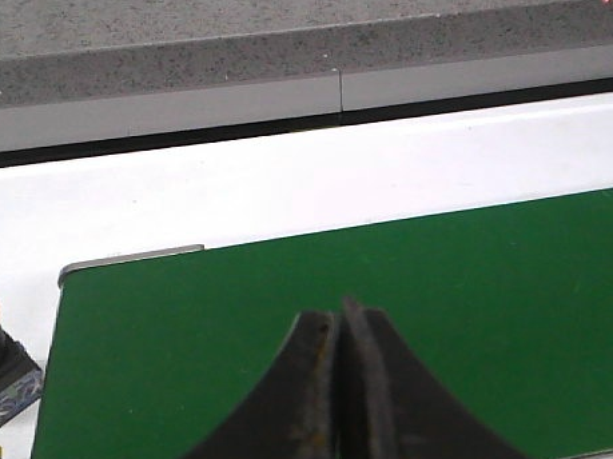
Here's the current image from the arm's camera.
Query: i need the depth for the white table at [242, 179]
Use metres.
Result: It's 0.516m away.
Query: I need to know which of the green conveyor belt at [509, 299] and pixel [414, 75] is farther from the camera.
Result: Pixel [414, 75].
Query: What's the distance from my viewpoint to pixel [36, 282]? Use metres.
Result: 0.456m from the camera.
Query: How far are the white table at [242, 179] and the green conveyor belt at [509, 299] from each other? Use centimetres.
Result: The distance is about 25.1cm.
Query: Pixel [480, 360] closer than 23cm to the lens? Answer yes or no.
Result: No
